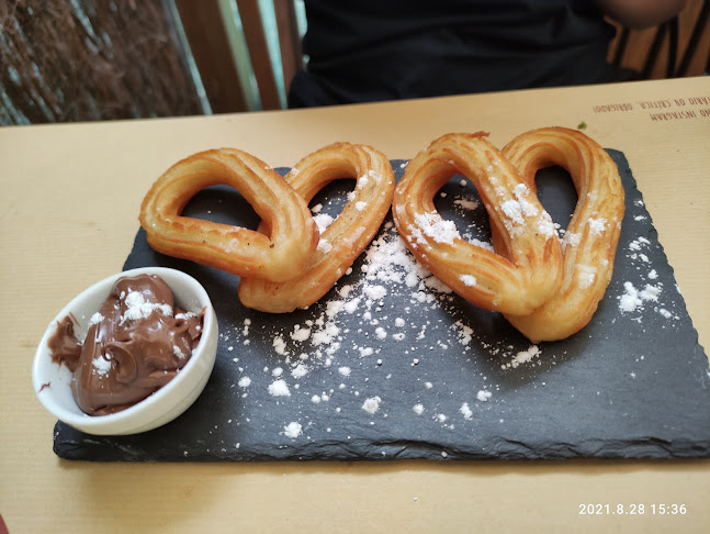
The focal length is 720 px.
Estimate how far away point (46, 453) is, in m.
0.313
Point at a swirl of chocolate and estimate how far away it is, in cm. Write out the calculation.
Location: (127, 345)
Endpoints: (71, 390), (175, 307)
Apparent size = sqrt((175 - 71)**2 + (390 - 307)**2) = 133 px
Real size ~ 5.2 cm
Depth = focal length * real size / apparent size = 720 * 5.2 / 133 = 28.2 cm
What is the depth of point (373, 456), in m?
0.292
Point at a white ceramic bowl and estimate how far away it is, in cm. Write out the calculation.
Location: (153, 403)
Endpoints: (45, 405), (216, 318)
Apparent size = sqrt((216 - 45)**2 + (405 - 318)**2) = 192 px
Real size ~ 7.6 cm
Depth = focal length * real size / apparent size = 720 * 7.6 / 192 = 28.5 cm
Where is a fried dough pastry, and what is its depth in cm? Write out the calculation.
Location: (579, 231)
Endpoints: (571, 334), (573, 130)
Apparent size = sqrt((573 - 571)**2 + (334 - 130)**2) = 204 px
Real size ~ 9.2 cm
Depth = focal length * real size / apparent size = 720 * 9.2 / 204 = 32.5 cm
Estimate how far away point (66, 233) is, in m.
0.402
